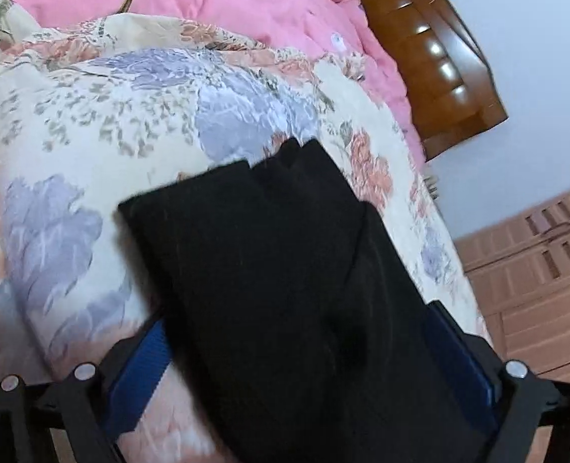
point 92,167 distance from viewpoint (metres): 0.090
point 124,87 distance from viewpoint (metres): 0.109
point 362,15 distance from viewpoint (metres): 1.058
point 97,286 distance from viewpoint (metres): 0.085
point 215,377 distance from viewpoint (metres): 0.095
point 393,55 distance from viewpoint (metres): 1.377
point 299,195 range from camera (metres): 0.143
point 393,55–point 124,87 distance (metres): 1.664
